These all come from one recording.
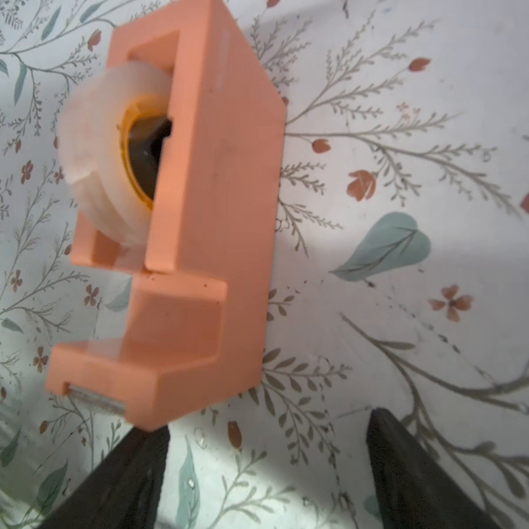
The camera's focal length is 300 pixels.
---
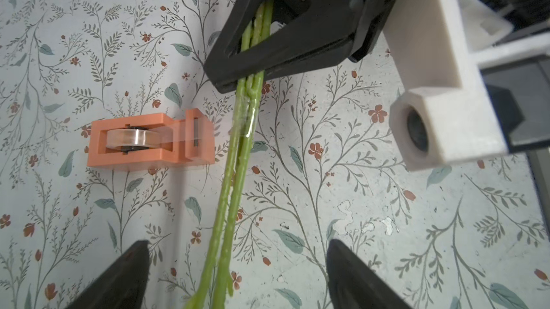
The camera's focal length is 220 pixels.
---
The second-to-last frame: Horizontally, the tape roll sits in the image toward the left.
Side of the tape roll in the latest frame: left.
